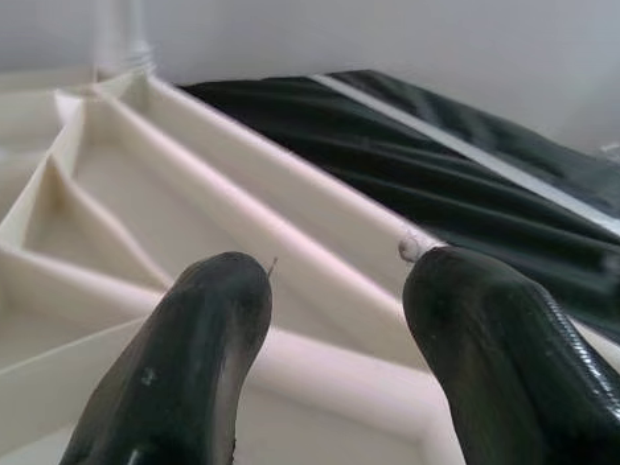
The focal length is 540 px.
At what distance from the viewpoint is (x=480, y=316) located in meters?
0.071

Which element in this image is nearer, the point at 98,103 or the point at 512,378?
the point at 512,378

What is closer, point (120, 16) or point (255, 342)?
point (255, 342)

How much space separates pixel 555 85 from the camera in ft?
2.884

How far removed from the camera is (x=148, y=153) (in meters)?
0.374

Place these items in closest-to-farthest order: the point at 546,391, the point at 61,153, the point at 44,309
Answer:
the point at 546,391 → the point at 44,309 → the point at 61,153

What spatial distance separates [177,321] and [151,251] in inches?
8.78

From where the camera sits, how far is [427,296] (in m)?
0.090

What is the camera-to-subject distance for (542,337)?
64mm

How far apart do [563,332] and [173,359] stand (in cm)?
4.7

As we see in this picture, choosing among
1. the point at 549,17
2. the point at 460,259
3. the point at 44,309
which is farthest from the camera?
the point at 549,17

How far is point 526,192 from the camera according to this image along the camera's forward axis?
444 mm

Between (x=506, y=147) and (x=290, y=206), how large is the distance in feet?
0.940

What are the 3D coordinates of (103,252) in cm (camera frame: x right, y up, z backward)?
(-10.7, -1.1, -27.2)

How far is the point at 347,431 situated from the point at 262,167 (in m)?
0.203

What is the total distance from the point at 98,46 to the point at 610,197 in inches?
17.31

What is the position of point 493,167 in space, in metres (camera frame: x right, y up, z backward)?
(0.162, 0.057, -0.478)

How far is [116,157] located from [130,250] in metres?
0.132

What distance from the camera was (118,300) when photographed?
0.225 metres

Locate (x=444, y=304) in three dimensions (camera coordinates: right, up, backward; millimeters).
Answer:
(21, -11, -83)

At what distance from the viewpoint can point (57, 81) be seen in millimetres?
408

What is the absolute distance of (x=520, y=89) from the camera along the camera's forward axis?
84.7 cm

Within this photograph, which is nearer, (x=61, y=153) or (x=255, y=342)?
(x=255, y=342)
